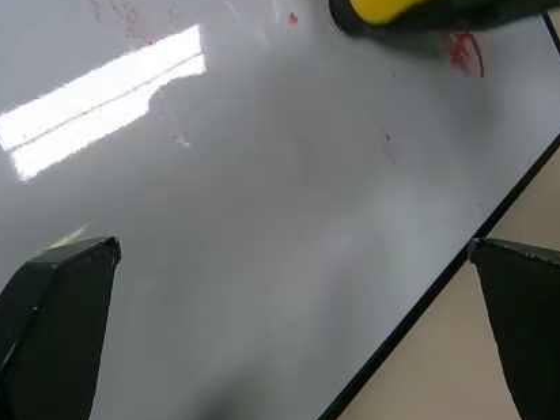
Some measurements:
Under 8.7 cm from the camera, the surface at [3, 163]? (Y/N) N
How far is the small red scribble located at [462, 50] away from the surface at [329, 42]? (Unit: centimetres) 6.4 cm
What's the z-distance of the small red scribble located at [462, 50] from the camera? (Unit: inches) The depth is 8.4 in.
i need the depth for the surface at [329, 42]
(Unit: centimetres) I'd say 18.1 cm.
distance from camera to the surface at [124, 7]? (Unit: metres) Looks like 0.140 m.
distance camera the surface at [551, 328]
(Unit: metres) 0.081 m from the camera.
